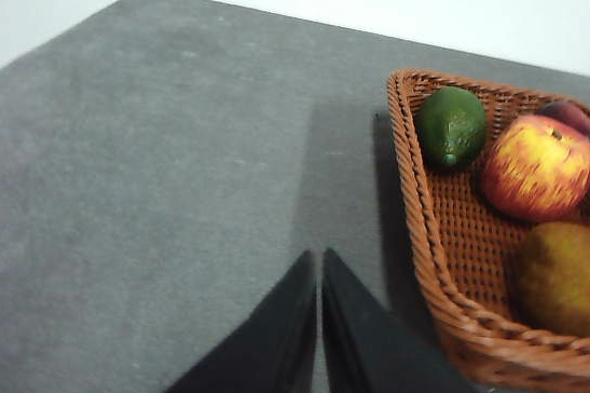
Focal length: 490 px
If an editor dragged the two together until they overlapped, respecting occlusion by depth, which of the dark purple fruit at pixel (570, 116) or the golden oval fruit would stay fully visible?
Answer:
the golden oval fruit
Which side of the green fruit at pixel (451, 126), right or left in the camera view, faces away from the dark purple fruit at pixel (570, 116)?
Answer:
left
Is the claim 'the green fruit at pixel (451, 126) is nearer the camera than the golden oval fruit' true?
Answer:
no
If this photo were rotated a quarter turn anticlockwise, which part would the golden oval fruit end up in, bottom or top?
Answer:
top
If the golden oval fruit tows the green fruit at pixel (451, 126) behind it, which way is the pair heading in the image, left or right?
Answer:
right
